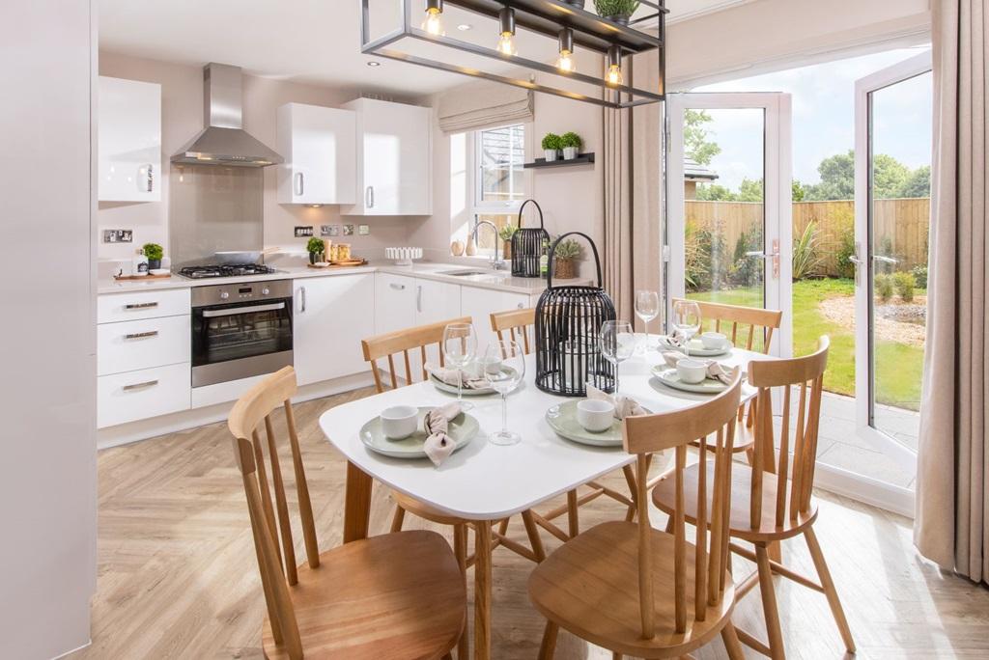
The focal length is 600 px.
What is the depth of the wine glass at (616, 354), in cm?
171.3
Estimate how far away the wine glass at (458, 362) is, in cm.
168.2
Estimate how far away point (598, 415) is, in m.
1.458
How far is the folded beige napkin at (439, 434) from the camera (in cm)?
138.9
